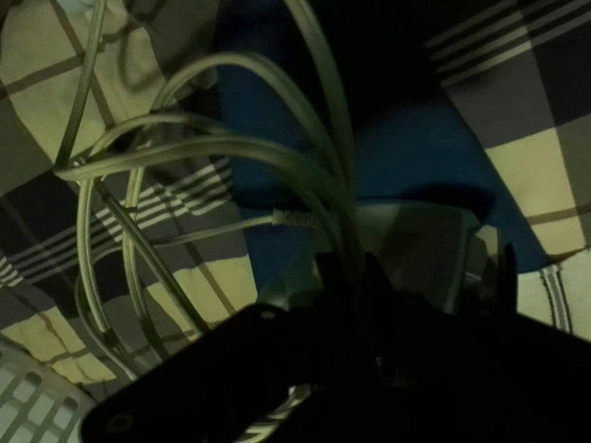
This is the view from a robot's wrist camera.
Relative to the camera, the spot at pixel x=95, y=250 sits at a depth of 47.2 cm.
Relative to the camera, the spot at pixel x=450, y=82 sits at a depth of 33.4 cm.
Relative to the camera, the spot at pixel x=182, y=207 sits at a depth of 42.9 cm.
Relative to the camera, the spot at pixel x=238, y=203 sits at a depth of 41.0 cm.
